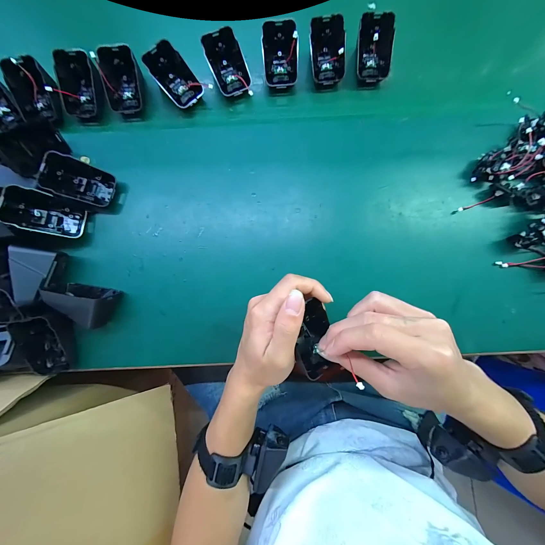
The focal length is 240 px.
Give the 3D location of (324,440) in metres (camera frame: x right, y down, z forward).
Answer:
(0.073, 0.236, 0.341)

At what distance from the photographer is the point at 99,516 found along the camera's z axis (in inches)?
10.29

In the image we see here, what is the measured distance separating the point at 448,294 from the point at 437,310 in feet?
0.08

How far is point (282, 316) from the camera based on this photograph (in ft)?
0.67

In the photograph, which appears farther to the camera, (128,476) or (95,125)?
(95,125)

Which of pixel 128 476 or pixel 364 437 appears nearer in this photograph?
pixel 128 476

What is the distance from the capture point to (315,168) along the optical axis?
1.012ft

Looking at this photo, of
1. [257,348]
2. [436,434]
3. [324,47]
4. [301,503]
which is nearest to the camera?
[257,348]

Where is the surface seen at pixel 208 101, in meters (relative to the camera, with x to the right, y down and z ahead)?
(-0.087, -0.232, 0.329)

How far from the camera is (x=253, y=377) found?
0.23 metres

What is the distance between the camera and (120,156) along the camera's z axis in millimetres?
311

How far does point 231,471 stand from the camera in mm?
250

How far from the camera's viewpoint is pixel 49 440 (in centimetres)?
23.8

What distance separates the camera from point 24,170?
27.0 centimetres

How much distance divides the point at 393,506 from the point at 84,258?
0.46 metres

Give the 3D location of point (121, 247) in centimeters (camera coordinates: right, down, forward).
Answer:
(-18.5, -3.0, 29.8)

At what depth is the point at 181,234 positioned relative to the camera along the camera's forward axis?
299 millimetres

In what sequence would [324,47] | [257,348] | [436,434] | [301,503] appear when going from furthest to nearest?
[324,47] → [301,503] → [436,434] → [257,348]

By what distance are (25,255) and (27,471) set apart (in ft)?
0.68

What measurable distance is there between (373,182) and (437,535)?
384 millimetres

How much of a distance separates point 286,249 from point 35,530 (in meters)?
0.36

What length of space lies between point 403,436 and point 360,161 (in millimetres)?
390

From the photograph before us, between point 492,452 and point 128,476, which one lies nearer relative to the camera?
point 492,452
